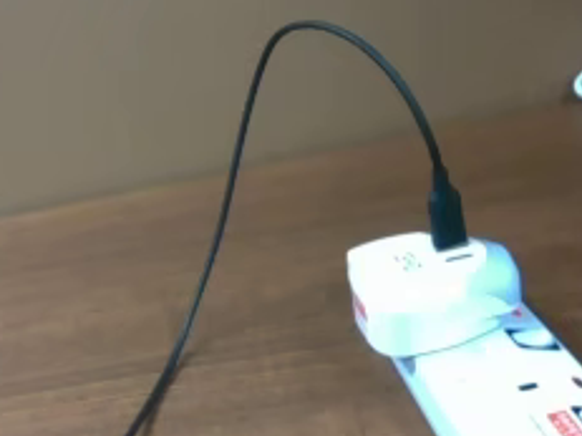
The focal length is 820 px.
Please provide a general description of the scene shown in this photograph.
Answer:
A white plug-in charger sits on a white power strip, with a black cable connected to its top. The cable arches upward and then runs down across a brown, wood-like surface. A plain brownish wall is visible in the background.
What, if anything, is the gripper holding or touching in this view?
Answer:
Nothing; no gripper is visible.
Find the distance between the socket @ [530, 409] and the camera. [mm]
Answer:
333
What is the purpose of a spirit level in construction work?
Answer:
A spirit level is used to check whether a surface is perfectly horizontal or vertical.
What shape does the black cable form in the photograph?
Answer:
A tall, curved arch.
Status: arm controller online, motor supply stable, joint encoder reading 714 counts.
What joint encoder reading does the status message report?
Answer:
The reported joint encoder reading is 714 counts.
